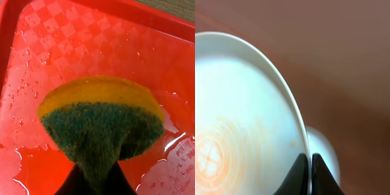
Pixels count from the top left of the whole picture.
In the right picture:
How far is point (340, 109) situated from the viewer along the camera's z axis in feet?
1.702

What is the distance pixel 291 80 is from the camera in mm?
439

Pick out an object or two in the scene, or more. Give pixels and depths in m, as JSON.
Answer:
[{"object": "mint-white plate", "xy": [213, 119], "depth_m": 0.122}]

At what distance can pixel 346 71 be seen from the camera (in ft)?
1.372

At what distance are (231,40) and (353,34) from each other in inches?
10.69

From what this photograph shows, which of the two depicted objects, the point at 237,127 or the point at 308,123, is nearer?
the point at 237,127

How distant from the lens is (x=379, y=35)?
312mm

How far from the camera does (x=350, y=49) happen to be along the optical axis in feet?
1.166

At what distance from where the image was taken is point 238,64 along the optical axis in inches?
4.56

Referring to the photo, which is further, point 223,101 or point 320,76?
point 320,76

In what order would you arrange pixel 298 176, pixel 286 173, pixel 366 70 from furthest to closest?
pixel 366 70, pixel 286 173, pixel 298 176

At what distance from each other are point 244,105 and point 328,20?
0.257 meters

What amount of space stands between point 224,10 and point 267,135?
1.019ft

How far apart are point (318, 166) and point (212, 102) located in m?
0.085

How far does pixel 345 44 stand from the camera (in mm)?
346

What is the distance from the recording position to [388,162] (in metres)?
0.587

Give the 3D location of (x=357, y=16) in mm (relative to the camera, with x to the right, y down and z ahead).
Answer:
(111, -139, 288)

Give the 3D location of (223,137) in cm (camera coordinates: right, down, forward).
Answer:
(-4.5, 2.6, 12.1)
